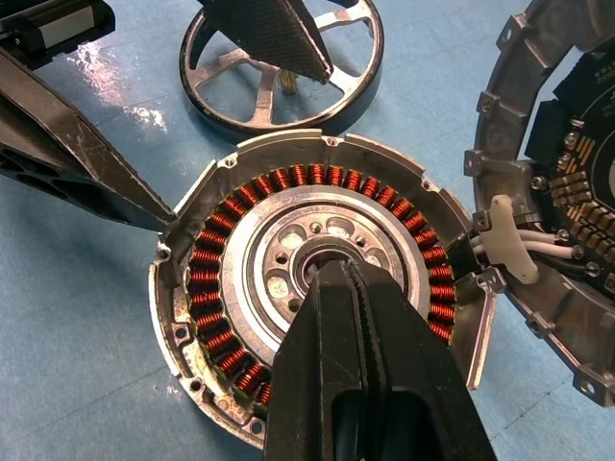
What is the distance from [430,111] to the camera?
19.4 cm

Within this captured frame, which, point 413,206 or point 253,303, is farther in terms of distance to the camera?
point 413,206

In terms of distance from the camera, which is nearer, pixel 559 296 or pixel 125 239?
pixel 559 296

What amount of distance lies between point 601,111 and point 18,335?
17.2 centimetres

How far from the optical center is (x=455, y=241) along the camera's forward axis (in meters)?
0.121

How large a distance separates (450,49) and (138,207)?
210 millimetres

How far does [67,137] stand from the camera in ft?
0.271

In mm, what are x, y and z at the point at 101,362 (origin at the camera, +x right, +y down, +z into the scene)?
(-65, 43, 122)

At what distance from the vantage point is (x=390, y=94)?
19.9 cm

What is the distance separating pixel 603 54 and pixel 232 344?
10.7 centimetres

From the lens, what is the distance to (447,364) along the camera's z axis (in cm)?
6.4

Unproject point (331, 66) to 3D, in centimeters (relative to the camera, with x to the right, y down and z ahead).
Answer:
(1.0, -5.6, 12.7)

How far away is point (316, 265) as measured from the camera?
115mm

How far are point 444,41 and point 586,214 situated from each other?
182mm

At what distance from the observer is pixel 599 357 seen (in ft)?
0.269

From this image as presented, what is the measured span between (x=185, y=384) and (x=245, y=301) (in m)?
0.026

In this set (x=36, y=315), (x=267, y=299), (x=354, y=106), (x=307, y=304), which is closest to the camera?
(x=307, y=304)

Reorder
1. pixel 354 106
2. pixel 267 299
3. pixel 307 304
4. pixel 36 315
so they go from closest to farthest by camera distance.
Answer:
pixel 307 304 < pixel 267 299 < pixel 36 315 < pixel 354 106

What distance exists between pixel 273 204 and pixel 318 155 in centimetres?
2.5

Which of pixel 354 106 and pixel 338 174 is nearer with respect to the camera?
pixel 338 174

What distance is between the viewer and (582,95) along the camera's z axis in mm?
82

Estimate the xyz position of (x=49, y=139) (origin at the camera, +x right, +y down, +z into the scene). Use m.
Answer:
(-0.056, -0.020, 0.083)

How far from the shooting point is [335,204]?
123 millimetres
